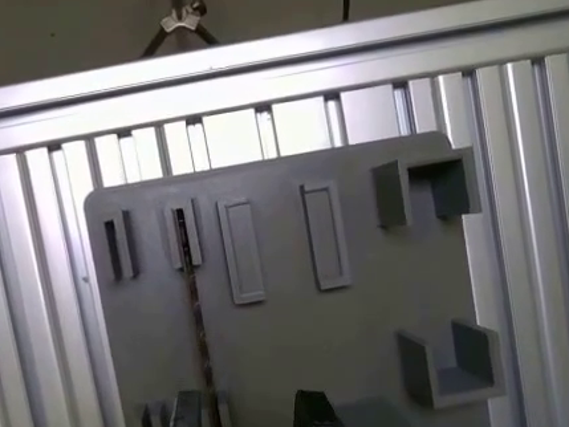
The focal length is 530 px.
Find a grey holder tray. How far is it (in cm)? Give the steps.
Location: (329, 253)
Edge pixels: (117, 374), (473, 312)
Size in pixels = √((473 − 117)² + (374 − 312)²) = 361 px
Real size ≈ 20.4 cm
Depth = focal length × real size ÷ size in pixels = 530 × 20.4 ÷ 361 = 30.0 cm
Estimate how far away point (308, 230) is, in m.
0.287
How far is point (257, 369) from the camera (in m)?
0.295
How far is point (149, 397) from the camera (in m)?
0.295
